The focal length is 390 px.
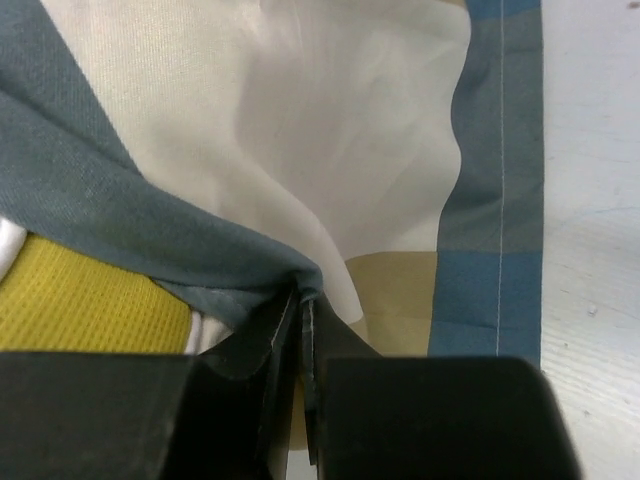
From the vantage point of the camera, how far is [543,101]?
0.23 metres

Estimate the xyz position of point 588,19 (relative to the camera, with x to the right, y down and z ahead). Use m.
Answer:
(0.164, -0.138, 0.237)

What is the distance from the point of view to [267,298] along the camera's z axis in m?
0.13

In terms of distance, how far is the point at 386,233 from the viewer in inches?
8.61

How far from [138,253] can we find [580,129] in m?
0.24

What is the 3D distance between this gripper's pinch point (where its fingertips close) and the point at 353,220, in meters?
0.07

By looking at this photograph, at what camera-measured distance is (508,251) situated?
0.685 ft

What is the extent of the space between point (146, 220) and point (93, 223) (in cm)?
1.4

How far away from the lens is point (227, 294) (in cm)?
12.6

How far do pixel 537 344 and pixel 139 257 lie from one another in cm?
18.5

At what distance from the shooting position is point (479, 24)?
23.9 cm

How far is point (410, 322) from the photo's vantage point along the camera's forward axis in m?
0.20

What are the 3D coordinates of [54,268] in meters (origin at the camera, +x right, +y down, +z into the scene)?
(-0.072, 0.006, 0.104)

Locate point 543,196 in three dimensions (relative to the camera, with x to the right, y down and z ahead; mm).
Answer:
(123, -27, 214)

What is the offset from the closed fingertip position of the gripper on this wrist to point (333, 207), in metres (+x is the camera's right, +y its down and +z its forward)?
(0.013, -0.037, 0.058)

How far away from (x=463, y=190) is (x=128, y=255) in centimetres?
17.5

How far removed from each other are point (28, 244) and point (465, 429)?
11.9cm

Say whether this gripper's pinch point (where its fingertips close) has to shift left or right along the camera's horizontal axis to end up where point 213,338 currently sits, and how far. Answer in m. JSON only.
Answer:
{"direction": "left", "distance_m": 0.026}

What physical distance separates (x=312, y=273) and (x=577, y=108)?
197 mm

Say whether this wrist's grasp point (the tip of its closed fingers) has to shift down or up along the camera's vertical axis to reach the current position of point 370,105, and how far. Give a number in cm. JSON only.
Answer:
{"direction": "up", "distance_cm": 9.5}

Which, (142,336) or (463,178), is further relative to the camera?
(463,178)

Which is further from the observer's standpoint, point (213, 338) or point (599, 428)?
point (599, 428)

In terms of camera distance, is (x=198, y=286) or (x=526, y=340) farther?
(x=526, y=340)

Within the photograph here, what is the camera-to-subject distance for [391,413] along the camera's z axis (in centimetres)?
3.0

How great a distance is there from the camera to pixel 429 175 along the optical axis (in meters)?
0.22
